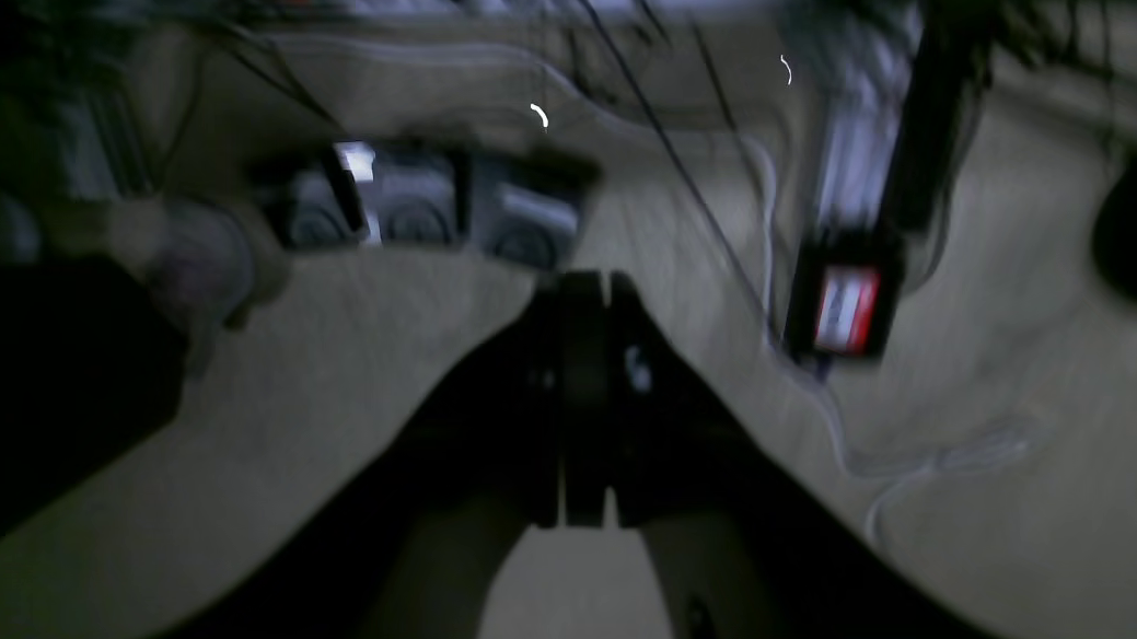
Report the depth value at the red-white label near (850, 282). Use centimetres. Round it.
60 cm.
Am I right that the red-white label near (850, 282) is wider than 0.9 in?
Yep.
